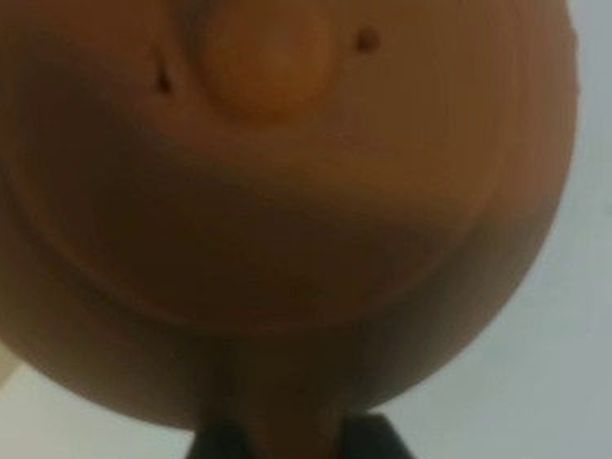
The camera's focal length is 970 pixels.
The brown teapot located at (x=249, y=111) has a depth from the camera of 12.8cm.
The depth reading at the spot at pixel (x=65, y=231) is 12.4cm.
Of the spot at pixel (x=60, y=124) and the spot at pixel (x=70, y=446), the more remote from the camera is the spot at pixel (x=70, y=446).
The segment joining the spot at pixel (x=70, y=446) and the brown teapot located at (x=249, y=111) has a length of 24.3cm.
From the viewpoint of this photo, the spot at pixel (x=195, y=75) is 12.7cm away.
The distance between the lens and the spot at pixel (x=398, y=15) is 13.4cm.
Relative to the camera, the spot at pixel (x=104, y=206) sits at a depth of 12.5cm.
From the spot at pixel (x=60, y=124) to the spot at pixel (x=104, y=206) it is 1.2cm.
